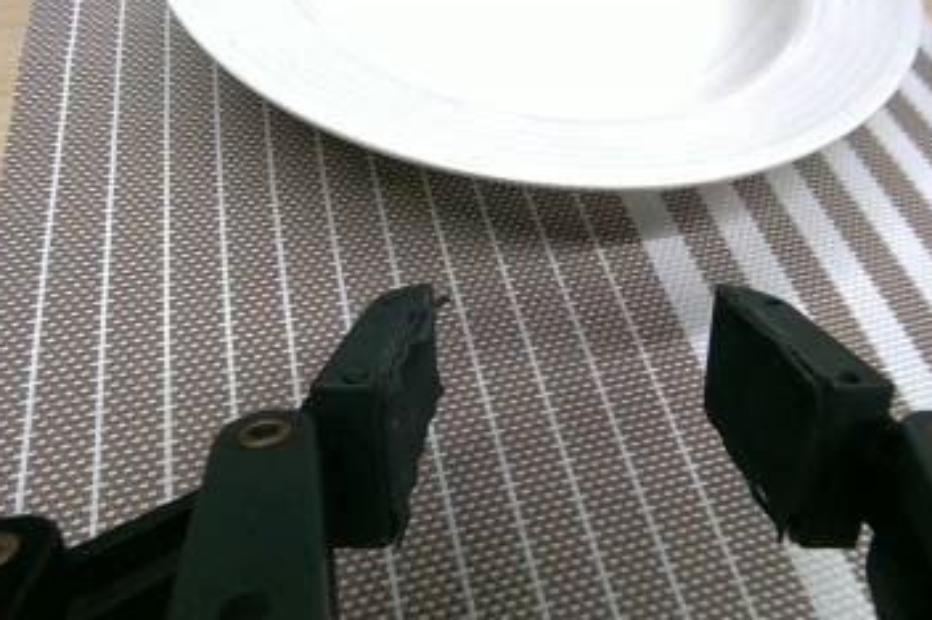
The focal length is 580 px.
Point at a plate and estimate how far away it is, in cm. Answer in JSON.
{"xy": [562, 64], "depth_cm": 17.5}
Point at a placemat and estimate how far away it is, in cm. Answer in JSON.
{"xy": [165, 250], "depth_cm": 13.5}
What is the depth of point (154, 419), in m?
0.115
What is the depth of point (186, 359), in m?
0.122
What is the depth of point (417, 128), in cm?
11.6
